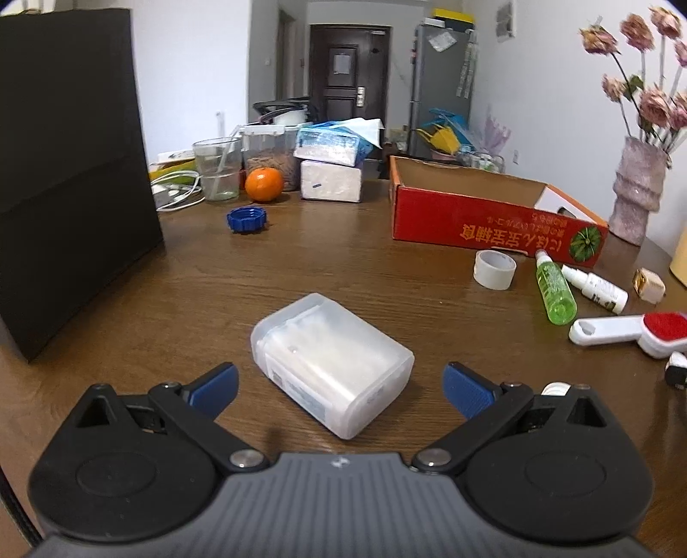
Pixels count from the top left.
<question>If you measured from the camera, would the point at 223,356 or the point at 384,75 be closer?</question>
<answer>The point at 223,356.</answer>
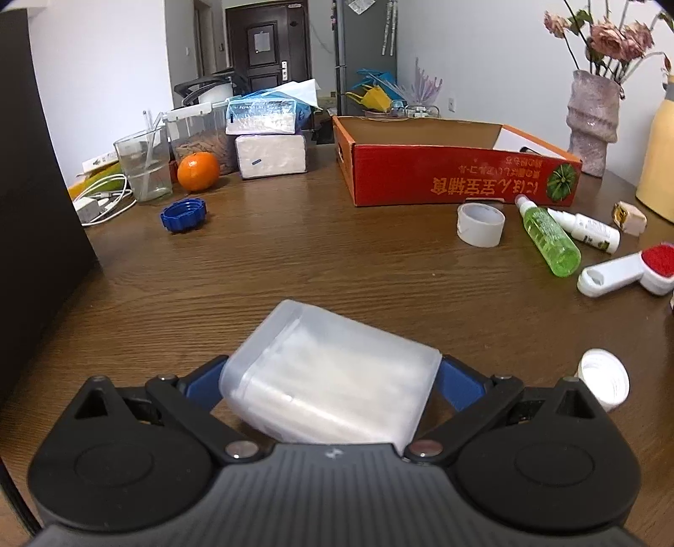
<question>If you measured from the camera, would the point at 153,430 or the point at 397,329 be closer?</question>
<answer>The point at 153,430.</answer>
